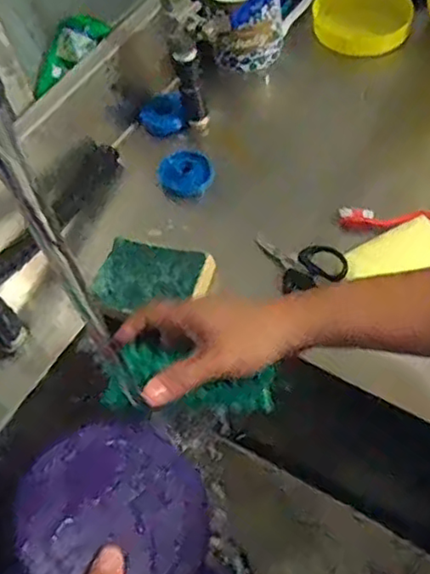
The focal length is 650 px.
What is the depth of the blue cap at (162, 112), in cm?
73.0
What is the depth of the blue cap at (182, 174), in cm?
68.1
